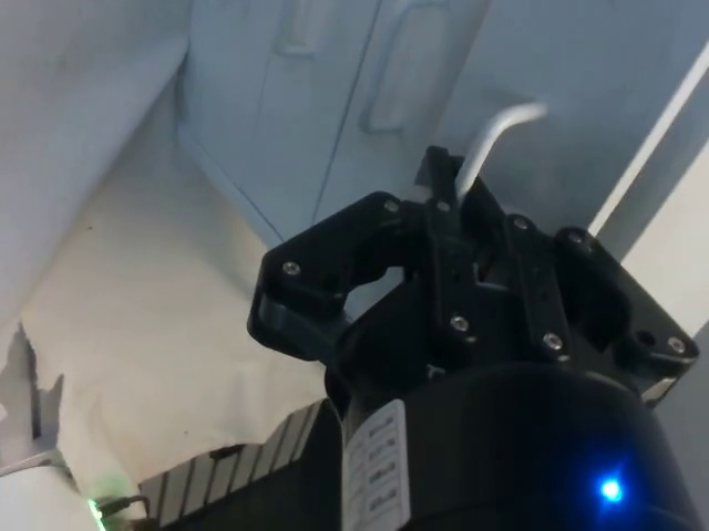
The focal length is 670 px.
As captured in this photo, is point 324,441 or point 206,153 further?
point 324,441

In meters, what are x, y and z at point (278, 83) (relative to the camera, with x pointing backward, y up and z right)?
(-0.405, 0.117, -0.047)

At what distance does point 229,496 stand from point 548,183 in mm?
956

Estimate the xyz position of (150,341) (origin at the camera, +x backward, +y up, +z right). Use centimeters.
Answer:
(-68.2, -6.4, -20.8)

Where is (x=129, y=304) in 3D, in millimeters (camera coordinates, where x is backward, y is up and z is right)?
(-627, -25, -211)

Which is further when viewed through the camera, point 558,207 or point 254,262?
point 254,262

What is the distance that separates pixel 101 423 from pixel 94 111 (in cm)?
37.7

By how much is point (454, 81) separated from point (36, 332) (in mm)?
435

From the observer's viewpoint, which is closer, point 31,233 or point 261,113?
point 261,113

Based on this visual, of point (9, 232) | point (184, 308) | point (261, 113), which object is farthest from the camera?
point (184, 308)

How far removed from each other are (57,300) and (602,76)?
0.48 meters

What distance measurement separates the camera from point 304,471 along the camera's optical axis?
113.7cm

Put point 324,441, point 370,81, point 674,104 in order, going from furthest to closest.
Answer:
point 324,441 > point 370,81 > point 674,104

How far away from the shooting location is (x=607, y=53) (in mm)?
234

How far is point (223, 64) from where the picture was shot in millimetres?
450

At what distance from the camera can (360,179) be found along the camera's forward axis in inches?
14.49

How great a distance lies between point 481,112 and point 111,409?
1.925 ft

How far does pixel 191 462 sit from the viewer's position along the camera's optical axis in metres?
0.93

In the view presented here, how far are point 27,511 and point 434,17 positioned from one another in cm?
60.3

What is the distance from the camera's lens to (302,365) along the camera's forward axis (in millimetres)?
911

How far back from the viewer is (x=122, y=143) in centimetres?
47.6

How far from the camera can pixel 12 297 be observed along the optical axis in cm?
52.1

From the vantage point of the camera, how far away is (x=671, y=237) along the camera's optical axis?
0.27 metres
